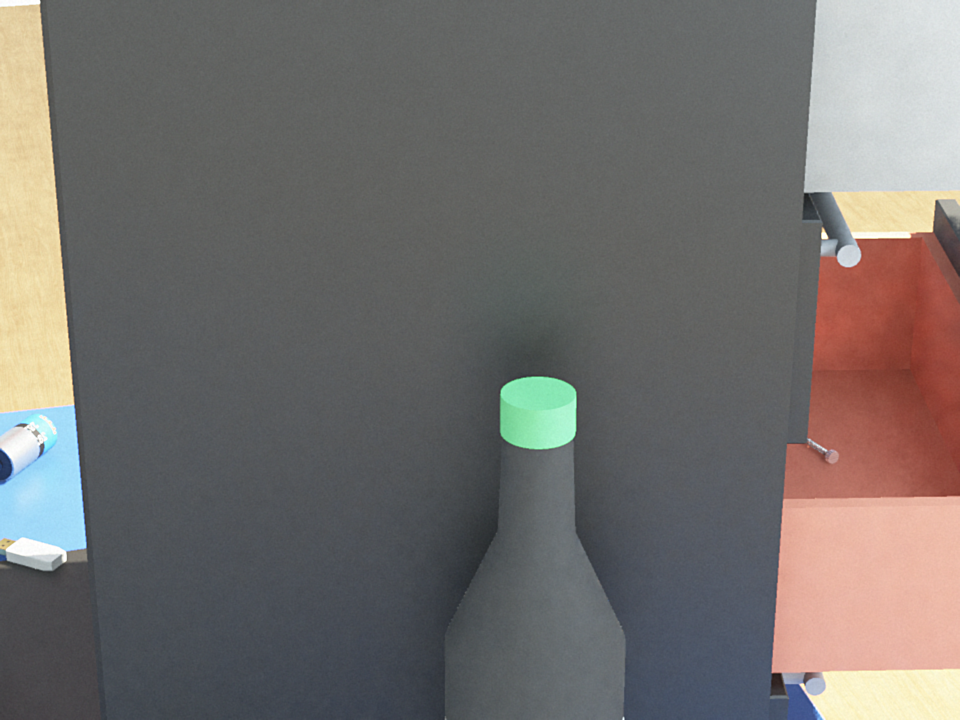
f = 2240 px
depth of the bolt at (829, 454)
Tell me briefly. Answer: Somewhere near 47.1 in.
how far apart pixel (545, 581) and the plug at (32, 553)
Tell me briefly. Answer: Roughly 21.3 in.
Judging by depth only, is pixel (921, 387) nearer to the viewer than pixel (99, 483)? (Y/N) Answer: N
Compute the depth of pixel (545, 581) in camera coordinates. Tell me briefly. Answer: 35.6 in or so.
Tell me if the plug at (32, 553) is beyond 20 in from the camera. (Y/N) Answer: Y
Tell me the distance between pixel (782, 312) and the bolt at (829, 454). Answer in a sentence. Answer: They're about 11.2 in apart.
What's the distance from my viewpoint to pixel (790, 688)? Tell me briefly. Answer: 48.8 in from the camera.
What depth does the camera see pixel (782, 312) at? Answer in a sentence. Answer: It's about 36.5 in away.
